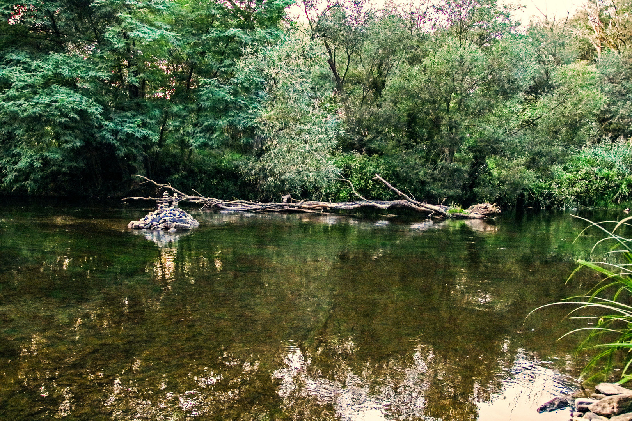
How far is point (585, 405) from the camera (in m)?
3.545
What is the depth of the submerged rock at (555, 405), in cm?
365.4
